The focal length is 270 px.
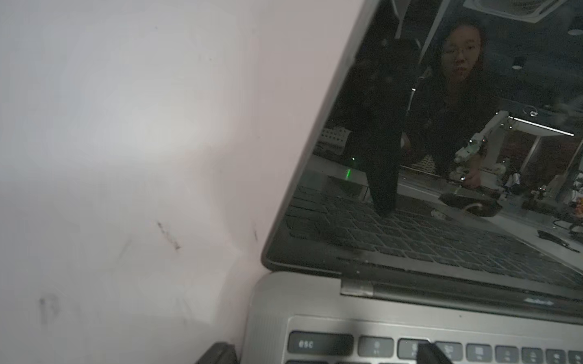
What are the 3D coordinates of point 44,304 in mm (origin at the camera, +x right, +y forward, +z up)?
(-78, 88, -36)

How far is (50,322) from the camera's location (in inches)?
3.47

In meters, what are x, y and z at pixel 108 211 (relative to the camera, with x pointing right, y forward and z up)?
(-0.062, 0.094, -0.010)

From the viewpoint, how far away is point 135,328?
9.6cm

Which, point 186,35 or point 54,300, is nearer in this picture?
point 54,300

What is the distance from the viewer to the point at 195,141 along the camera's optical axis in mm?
106

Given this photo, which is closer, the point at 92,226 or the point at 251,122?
the point at 92,226

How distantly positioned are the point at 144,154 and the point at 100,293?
46mm

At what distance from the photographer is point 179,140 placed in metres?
0.104

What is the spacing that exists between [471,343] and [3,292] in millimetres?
181

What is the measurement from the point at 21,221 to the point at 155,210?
0.037 m

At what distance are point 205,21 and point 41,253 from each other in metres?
0.098

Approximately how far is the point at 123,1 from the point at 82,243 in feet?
0.275

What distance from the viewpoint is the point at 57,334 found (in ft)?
0.291

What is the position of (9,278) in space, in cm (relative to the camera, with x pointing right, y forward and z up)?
(-8.6, 8.6, -2.8)

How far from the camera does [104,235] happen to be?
94mm

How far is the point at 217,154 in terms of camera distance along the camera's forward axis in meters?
0.108

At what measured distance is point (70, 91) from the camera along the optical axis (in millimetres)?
95

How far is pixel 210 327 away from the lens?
104mm

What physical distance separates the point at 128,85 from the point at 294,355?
11.1 cm

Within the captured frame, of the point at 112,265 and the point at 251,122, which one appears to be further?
the point at 251,122
